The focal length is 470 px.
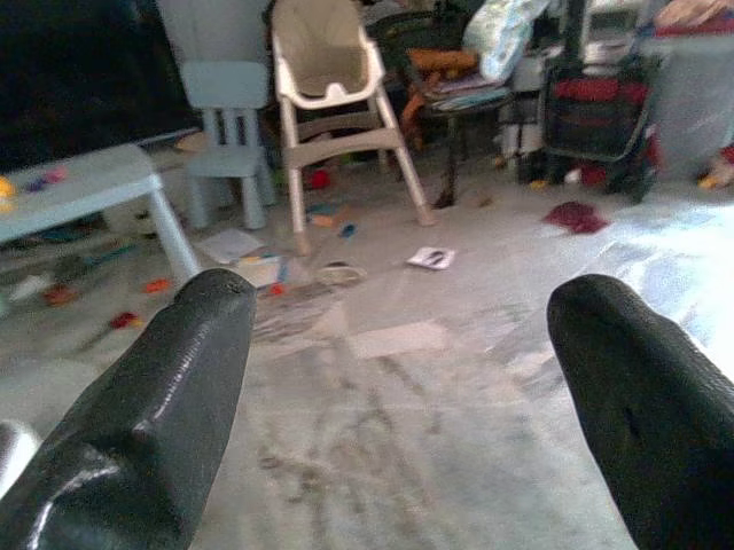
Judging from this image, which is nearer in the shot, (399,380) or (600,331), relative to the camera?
(600,331)

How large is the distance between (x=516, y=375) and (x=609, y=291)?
1162 millimetres

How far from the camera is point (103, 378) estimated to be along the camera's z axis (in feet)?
0.21

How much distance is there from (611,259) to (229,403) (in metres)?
1.68

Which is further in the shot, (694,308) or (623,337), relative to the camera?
(694,308)

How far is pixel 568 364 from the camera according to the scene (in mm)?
97

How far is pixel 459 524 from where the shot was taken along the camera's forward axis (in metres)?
0.90

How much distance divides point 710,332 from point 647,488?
4.729ft

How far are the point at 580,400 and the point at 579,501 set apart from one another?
97.7 cm

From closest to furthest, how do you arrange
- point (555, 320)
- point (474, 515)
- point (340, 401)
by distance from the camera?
point (555, 320), point (474, 515), point (340, 401)

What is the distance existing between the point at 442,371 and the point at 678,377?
118.5 cm

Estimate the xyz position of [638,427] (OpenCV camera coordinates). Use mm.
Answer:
(41, 24, 72)

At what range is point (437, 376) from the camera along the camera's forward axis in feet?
3.95

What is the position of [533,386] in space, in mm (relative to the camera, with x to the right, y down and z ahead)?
(395, 270, 1141)

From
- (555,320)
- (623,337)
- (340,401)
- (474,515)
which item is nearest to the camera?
(623,337)

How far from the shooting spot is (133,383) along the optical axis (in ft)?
0.20

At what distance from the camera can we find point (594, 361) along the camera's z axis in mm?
86

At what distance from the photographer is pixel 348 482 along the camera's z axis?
99.1 cm

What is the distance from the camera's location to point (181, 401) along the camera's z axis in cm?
6.4

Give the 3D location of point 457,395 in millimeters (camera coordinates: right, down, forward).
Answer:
(209, 294, 1148)

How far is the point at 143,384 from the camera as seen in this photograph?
6.2 centimetres

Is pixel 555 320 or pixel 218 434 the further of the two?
pixel 555 320

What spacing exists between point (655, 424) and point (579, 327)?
2.6cm
